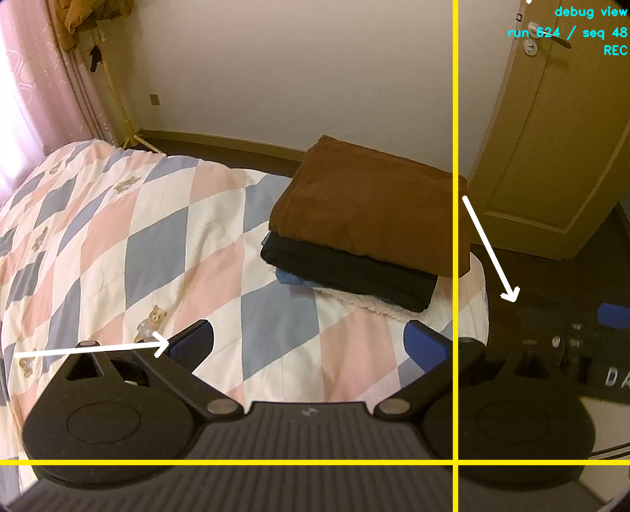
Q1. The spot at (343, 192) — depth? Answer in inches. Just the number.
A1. 15.0

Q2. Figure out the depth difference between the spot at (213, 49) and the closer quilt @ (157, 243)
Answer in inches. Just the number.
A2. 24.7

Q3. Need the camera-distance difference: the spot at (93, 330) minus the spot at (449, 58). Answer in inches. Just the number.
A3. -18.2

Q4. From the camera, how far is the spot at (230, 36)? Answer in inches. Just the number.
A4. 41.1

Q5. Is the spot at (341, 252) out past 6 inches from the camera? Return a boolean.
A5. true

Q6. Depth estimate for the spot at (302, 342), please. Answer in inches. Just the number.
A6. 16.5

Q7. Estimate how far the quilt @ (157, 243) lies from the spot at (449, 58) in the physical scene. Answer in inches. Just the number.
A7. 45.4

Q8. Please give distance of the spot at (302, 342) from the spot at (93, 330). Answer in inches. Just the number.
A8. 14.5

